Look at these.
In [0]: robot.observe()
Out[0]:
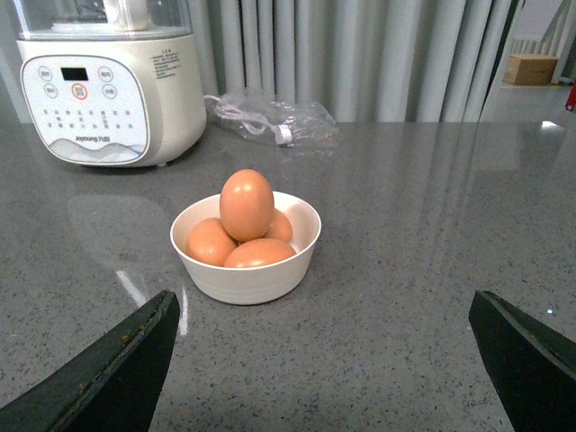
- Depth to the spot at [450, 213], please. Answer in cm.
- approximately 39.5 centimetres
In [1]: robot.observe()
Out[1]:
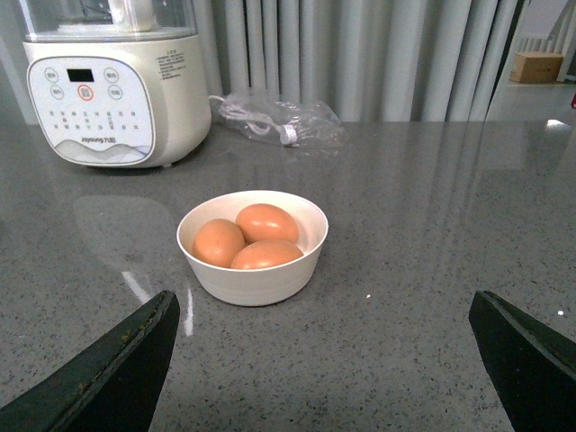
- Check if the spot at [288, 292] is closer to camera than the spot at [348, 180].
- yes
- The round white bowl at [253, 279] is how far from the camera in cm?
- approximately 24.1 centimetres
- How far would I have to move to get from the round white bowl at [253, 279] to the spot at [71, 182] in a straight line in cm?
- approximately 36.3 centimetres
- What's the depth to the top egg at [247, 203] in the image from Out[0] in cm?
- approximately 26.5 centimetres
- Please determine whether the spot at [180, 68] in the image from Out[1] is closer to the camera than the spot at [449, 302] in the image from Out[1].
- no
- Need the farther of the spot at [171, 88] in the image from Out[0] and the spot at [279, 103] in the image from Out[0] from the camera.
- the spot at [279, 103] in the image from Out[0]
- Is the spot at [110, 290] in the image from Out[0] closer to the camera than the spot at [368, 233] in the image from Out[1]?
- yes
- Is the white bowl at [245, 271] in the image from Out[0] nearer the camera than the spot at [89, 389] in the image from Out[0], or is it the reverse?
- the spot at [89, 389] in the image from Out[0]
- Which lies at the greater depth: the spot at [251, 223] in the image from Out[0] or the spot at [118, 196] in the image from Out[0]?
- the spot at [118, 196] in the image from Out[0]
